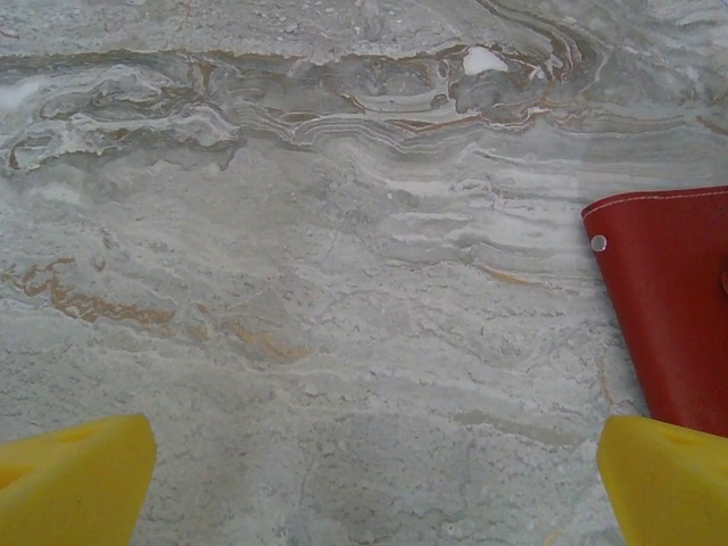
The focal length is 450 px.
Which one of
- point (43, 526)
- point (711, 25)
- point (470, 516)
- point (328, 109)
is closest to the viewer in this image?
point (43, 526)

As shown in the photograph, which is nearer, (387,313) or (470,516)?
(470,516)

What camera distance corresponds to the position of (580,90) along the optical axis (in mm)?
214

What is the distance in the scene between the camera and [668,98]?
214mm

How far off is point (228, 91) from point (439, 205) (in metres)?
0.113

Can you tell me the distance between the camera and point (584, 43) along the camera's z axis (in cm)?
22.5

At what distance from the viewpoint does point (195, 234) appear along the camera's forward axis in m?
0.183

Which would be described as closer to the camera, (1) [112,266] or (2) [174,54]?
(1) [112,266]

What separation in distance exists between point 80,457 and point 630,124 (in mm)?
240

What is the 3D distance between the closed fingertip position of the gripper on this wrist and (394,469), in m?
0.070

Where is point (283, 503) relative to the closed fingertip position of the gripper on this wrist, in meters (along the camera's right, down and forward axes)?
(-0.030, 0.043, 0.057)

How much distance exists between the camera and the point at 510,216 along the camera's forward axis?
0.621 ft

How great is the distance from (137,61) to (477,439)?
8.96 inches

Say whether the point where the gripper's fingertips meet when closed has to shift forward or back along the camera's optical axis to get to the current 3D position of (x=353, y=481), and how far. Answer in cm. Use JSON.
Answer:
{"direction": "forward", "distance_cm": 6.0}

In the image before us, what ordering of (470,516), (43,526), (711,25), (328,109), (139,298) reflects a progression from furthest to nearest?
(711,25)
(328,109)
(139,298)
(470,516)
(43,526)

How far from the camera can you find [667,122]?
0.685 ft

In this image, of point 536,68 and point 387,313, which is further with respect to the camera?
point 536,68

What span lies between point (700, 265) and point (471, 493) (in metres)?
0.120

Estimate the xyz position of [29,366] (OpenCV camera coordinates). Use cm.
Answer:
(-12.6, 3.4, 16.3)

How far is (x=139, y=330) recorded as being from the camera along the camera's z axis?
0.553 ft

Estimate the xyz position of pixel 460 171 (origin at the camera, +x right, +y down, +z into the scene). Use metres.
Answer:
(0.040, -0.045, 0.196)

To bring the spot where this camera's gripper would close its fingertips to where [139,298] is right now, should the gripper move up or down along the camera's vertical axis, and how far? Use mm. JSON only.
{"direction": "up", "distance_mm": 25}

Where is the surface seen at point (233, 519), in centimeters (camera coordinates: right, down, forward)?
(-4.5, 8.2, 14.8)

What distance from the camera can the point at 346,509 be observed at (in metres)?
0.150

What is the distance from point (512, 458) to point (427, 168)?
0.397 ft

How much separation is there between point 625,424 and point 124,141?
0.700 feet

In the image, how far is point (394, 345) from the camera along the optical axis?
0.556 ft
